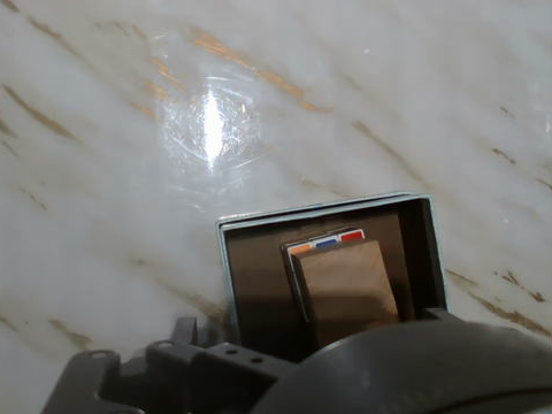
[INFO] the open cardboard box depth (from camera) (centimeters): 43
